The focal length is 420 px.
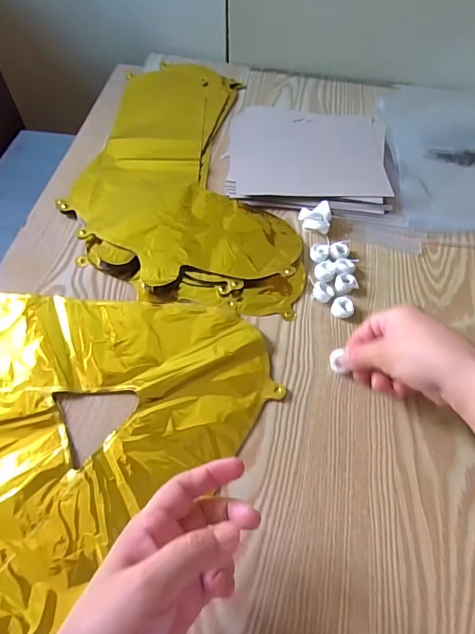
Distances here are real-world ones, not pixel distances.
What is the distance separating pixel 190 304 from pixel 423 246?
0.918 feet

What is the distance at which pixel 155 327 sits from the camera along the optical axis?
422mm

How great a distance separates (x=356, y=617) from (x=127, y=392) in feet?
0.808

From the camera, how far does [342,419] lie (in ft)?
1.227

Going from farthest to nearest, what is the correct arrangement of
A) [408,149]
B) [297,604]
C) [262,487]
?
[408,149], [262,487], [297,604]

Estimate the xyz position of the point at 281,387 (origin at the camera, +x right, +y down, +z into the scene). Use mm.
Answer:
(40, 65, 386)

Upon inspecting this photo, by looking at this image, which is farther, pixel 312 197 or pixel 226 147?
pixel 226 147

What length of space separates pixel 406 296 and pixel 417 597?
10.79 inches

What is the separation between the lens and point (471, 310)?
44.4cm

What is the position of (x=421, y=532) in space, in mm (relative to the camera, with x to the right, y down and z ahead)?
(141, 165, 324)

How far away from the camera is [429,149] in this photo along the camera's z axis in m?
0.586

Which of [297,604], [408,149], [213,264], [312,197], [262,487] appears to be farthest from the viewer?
[408,149]

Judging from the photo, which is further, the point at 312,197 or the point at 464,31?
the point at 464,31

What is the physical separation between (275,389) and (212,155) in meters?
0.362

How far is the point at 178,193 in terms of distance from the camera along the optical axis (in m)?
0.519

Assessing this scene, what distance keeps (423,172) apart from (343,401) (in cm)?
35.2

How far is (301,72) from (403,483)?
65.6 cm

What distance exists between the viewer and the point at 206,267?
0.461 m

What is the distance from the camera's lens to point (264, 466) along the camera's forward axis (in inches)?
13.79

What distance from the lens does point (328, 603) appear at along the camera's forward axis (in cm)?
29.7

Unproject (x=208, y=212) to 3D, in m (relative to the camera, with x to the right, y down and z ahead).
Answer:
(-0.034, -0.124, 0.503)

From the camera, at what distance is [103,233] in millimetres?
475

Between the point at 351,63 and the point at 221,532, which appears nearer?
the point at 221,532
